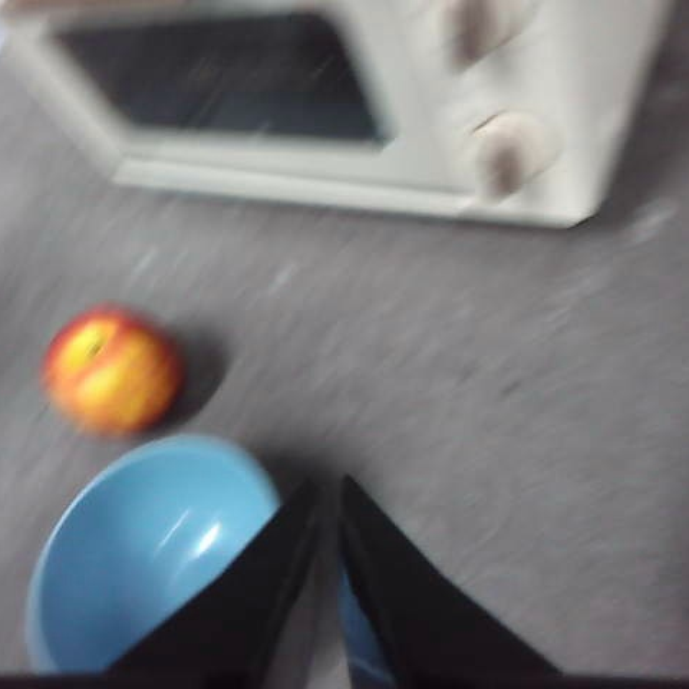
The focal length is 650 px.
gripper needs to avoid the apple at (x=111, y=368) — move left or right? right
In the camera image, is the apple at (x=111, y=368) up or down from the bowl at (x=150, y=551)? up
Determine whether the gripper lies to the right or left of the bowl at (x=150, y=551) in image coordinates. right
